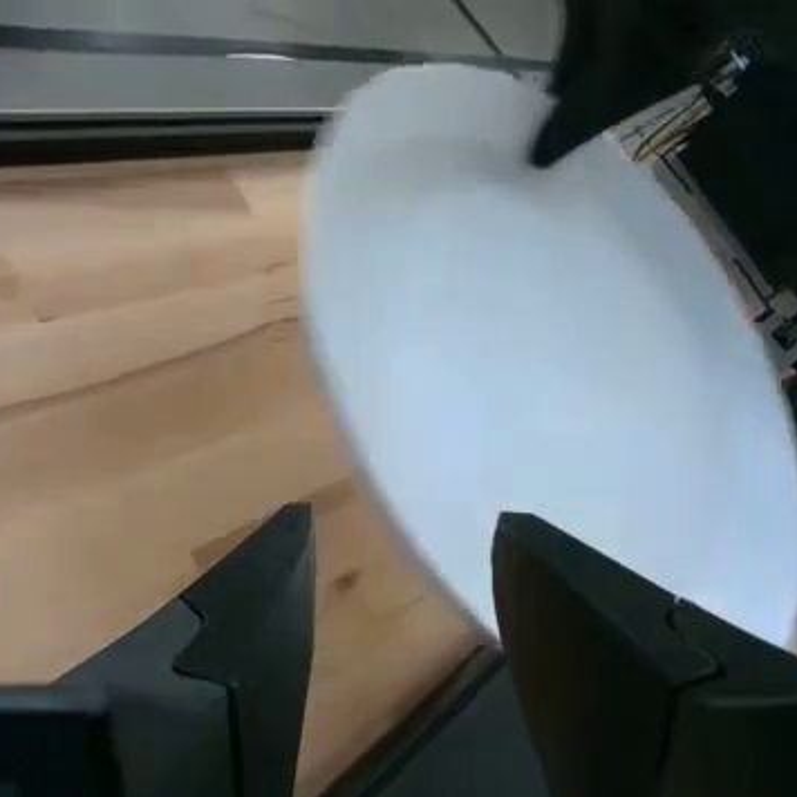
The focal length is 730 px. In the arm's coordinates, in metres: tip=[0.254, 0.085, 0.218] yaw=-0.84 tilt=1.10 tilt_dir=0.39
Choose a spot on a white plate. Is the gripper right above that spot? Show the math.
White plate: pixel (545, 366)
Going straight down, the gripper lands at: (37, 779)
Gap right in the picture ≈ 0.132 m
Gap up in the picture ≈ 0.145 m
Picture right, in the arm's axes = (cos(yaw), sin(yaw)) = (cos(-0.84), sin(-0.84)) = (0.667, -0.745)
Picture up, in the arm's axes = (-sin(yaw), cos(yaw)) = (0.745, 0.667)
Move = gap right · picture right + gap up · picture up = 0.132 · (0.667, -0.745) + 0.145 · (0.745, 0.667) = (0.196, -0.002) m
New position = tip + move = (0.254, 0.085) + (0.196, -0.002) = (0.450, 0.083) m
Distance to move = √(0.196² + (-0.002)²) = 0.196 m
Lined up (within 0.02 m)? 0.196 ≥ 0.02, so no
